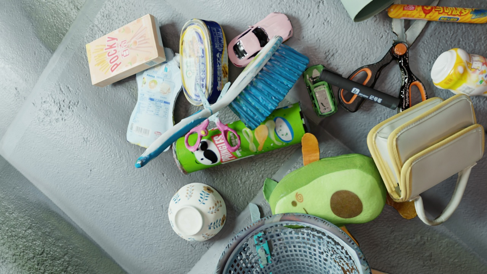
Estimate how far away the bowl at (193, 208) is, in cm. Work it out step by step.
Edges: (197, 182), (197, 241)
Actual size: about 11.0 cm
Apparent size = 241 - 182 = 59 px
Focal length: about 350 px
Distance = focal length * actual size / apparent size = 350 * 11.0 / 59 = 65.3 cm
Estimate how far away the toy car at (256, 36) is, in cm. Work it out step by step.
Edges: (229, 57), (289, 19)
Actual size: about 12.4 cm
Apparent size = sqrt((289 - 229)^2 + (57 - 19)^2) = 71 px
Distance = focal length * actual size / apparent size = 350 * 12.4 / 71 = 61.1 cm
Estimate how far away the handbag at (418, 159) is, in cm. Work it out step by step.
Edges: (400, 112), (448, 218)
Actual size: about 17.6 cm
Apparent size = sqrt((448 - 400)^2 + (218 - 112)^2) = 116 px
Distance = focal length * actual size / apparent size = 350 * 17.6 / 116 = 53.1 cm
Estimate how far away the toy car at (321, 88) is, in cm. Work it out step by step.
Edges: (311, 66), (328, 116)
Actual size: about 8.9 cm
Apparent size = sqrt((328 - 311)^2 + (116 - 66)^2) = 53 px
Distance = focal length * actual size / apparent size = 350 * 8.9 / 53 = 58.8 cm
